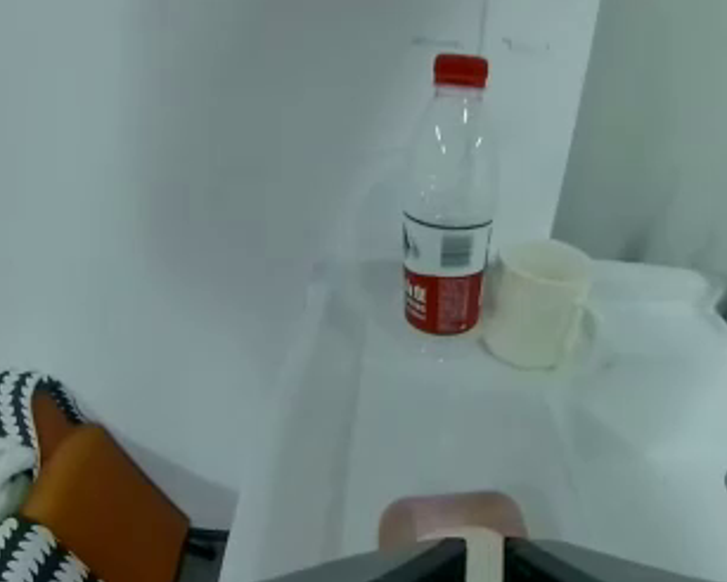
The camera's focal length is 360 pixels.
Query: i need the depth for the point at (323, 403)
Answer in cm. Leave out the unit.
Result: 28.3
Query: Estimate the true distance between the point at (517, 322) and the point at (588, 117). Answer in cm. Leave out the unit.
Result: 36.0
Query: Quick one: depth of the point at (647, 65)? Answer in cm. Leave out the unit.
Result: 36.5
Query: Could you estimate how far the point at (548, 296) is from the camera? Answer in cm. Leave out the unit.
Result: 24.7
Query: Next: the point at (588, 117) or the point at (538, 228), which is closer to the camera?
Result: point at (538, 228)
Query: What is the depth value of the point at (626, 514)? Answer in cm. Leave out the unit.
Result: 23.7
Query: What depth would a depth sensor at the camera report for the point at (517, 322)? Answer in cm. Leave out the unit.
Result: 26.9
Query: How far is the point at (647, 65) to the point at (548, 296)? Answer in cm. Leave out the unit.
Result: 41.8
